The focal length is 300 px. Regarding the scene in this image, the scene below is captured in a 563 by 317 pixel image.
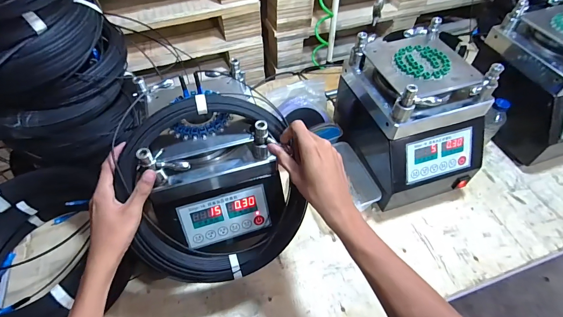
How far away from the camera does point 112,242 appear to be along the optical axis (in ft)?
1.297

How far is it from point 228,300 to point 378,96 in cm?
49.5

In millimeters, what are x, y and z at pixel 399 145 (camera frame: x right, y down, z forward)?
(226, -25, 583)

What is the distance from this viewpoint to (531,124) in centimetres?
79.9

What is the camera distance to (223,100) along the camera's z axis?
46.0 cm

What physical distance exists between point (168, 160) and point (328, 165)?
0.238 m

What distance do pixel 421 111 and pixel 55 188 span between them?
0.799 metres

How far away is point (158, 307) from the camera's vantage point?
57.6cm

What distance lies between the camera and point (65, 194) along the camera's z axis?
2.243 ft

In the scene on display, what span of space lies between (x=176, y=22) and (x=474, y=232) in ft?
3.103

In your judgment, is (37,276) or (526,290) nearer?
(37,276)

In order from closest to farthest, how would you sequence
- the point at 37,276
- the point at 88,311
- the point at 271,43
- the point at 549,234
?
1. the point at 88,311
2. the point at 37,276
3. the point at 549,234
4. the point at 271,43

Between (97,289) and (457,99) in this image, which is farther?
(457,99)

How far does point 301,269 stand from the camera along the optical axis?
62.3cm

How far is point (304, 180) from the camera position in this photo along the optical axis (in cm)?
41.4

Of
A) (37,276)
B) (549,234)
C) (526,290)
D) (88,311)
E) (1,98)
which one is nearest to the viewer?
(88,311)

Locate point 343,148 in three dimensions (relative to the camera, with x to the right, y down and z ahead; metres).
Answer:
(0.152, -0.025, 0.747)

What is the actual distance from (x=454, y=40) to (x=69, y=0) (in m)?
1.091

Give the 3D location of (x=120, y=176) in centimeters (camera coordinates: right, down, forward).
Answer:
(-23.3, 2.6, 43.0)

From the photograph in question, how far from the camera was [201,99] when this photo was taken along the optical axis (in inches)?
17.48

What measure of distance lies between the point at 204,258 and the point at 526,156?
89.7 centimetres

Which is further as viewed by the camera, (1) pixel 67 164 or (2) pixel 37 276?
(1) pixel 67 164

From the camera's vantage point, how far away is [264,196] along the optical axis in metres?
0.541
